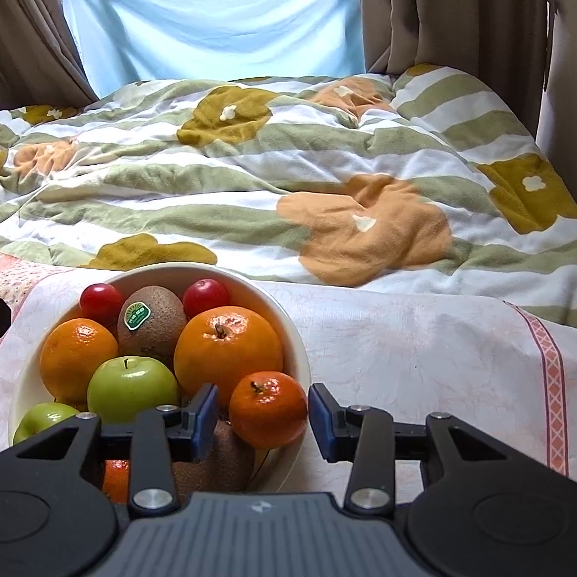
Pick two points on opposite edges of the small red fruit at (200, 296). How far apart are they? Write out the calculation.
Real span: about 3.0 cm
Edge pixels: (182, 303), (226, 288)
Apparent span = sqrt((226 - 182)^2 + (303 - 288)^2) = 46 px
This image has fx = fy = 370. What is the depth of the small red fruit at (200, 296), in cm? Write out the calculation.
Depth = focal length * real span / apparent span = 370 * 3.0 / 46 = 24.1 cm
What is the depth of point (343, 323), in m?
0.252
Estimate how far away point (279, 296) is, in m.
0.286
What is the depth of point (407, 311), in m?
0.251
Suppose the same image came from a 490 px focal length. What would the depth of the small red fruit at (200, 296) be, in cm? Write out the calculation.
Depth = focal length * real span / apparent span = 490 * 3.0 / 46 = 32.0 cm
